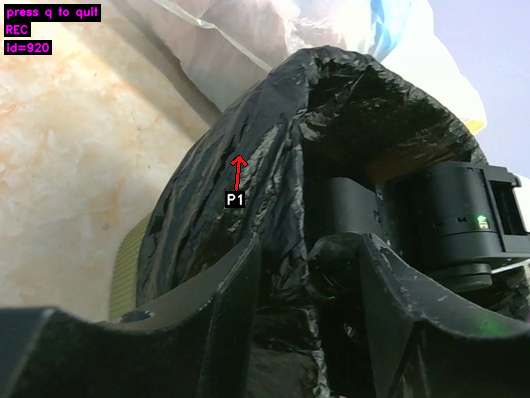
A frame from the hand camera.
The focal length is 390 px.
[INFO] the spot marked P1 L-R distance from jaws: Left: 3cm
